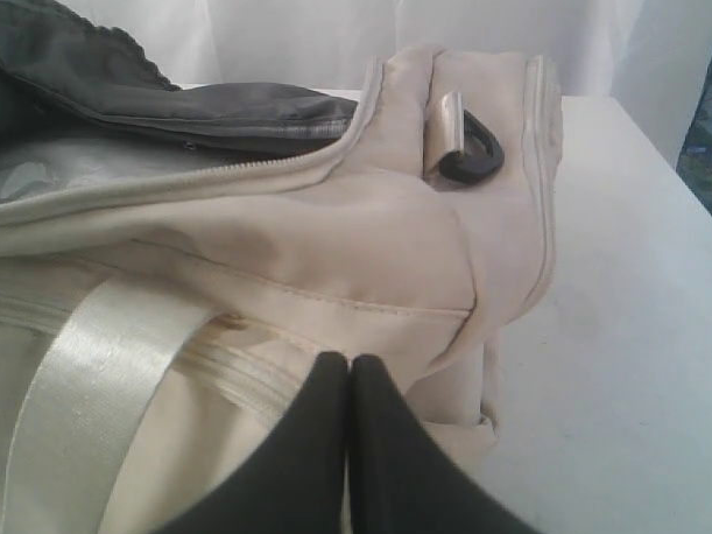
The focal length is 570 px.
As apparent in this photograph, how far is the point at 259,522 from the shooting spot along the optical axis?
63 mm

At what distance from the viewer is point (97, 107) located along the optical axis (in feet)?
1.222

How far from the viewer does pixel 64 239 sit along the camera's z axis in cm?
18.8

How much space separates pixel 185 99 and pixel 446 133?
215 mm

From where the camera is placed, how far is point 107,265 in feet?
0.652

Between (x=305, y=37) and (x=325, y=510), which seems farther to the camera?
(x=305, y=37)

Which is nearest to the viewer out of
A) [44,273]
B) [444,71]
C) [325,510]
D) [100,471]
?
[325,510]

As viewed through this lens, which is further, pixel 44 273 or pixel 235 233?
pixel 44 273

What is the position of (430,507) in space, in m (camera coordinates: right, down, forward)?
(0.009, 0.028, 0.069)

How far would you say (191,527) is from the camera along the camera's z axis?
0.061 m

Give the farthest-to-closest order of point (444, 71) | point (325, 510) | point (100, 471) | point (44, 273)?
point (444, 71), point (44, 273), point (100, 471), point (325, 510)

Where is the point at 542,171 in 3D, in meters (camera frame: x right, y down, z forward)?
(0.075, -0.038, 0.232)

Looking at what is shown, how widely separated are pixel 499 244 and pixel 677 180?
42.1 centimetres

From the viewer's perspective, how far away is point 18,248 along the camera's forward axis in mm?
194

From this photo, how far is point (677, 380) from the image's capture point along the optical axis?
330 mm

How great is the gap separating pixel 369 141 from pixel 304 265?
0.074m

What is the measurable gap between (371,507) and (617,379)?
0.982 feet

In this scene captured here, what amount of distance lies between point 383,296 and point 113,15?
0.756 m

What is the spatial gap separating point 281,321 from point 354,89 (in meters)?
0.665

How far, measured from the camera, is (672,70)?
0.710 meters

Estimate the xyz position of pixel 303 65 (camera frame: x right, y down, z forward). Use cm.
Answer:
(-7.1, -27.1, 76.5)

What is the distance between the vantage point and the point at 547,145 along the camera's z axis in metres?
0.253

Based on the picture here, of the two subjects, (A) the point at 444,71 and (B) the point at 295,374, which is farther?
(A) the point at 444,71
